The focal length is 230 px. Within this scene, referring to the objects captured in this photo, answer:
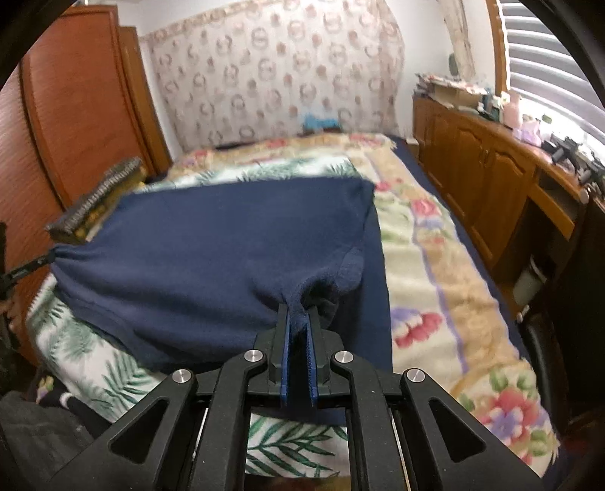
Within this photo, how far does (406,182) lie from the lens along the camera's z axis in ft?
2.827

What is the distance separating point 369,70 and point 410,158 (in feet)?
3.692

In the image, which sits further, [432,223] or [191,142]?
[191,142]

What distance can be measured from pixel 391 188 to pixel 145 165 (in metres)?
1.431

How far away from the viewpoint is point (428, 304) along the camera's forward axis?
1.495 feet

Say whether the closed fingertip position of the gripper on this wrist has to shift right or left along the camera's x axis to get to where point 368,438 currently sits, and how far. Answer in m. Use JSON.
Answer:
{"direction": "right", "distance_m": 0.016}

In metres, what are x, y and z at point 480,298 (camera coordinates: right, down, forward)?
(0.446, 0.115, 0.423)

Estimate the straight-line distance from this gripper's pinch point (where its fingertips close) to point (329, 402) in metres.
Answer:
0.068

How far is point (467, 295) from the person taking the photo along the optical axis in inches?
17.29

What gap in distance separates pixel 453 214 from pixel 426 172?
1319mm

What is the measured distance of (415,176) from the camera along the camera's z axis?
0.912m

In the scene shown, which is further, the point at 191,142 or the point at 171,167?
the point at 191,142

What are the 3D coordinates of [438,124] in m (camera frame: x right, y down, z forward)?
(1.066, -0.948, 1.308)

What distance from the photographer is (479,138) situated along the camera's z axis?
883 millimetres

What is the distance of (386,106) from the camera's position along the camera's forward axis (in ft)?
5.531

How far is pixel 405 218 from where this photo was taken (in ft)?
2.260

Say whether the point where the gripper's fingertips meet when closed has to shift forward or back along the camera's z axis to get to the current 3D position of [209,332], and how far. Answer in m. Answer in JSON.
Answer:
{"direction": "forward", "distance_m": 0.040}

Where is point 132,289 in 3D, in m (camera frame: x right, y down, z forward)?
(-0.183, 0.043, 0.212)

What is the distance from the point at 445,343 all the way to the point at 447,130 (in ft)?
5.000

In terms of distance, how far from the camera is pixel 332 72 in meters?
1.558

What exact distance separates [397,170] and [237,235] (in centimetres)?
94.2

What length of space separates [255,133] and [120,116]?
1.319 meters

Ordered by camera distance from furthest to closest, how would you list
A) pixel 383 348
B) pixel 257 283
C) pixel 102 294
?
pixel 102 294
pixel 257 283
pixel 383 348

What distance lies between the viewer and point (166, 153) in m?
2.053

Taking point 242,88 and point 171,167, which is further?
point 242,88

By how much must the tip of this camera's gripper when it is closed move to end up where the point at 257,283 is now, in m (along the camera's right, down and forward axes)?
(-0.035, -0.007, 0.073)

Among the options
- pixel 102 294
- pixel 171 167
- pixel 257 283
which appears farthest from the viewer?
pixel 171 167
